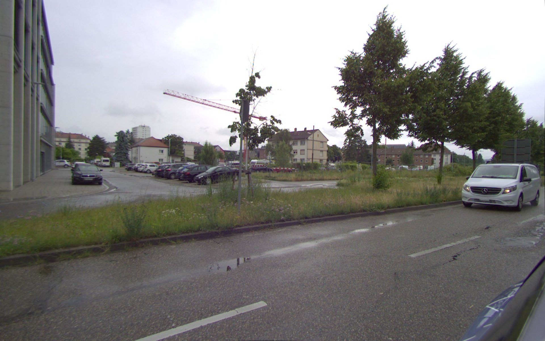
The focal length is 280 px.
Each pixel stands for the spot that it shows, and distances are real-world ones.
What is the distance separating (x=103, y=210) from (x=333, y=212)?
20.8 feet

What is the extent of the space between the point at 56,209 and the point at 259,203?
201 inches

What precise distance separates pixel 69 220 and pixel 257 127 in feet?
20.3

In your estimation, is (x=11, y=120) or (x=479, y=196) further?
(x=11, y=120)

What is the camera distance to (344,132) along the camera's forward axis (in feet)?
57.9

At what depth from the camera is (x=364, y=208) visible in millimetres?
9239

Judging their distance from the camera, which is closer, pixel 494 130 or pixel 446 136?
pixel 446 136

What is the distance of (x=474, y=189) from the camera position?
11549 mm

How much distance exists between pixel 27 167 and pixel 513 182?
2885 cm

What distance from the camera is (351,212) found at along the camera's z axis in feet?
29.2

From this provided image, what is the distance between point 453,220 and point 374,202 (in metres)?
2.33

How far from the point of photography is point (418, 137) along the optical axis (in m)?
24.8

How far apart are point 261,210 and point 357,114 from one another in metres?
11.4

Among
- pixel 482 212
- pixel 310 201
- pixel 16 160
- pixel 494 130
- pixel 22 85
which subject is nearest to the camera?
pixel 310 201

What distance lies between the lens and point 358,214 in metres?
8.80

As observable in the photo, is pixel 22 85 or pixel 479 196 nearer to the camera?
pixel 479 196

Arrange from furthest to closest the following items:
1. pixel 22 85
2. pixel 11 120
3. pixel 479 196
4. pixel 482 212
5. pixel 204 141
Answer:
pixel 204 141 → pixel 22 85 → pixel 11 120 → pixel 479 196 → pixel 482 212

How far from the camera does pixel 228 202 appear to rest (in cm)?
859

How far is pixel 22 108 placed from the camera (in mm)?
20463

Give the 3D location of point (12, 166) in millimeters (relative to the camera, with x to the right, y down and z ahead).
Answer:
(-15734, -47, 17296)

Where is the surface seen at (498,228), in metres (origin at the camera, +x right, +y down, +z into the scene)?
(6.03, 1.53, 7.39)

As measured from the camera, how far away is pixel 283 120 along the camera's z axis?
10620mm

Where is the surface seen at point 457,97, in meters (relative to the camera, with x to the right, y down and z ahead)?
(15.35, -5.47, 22.85)
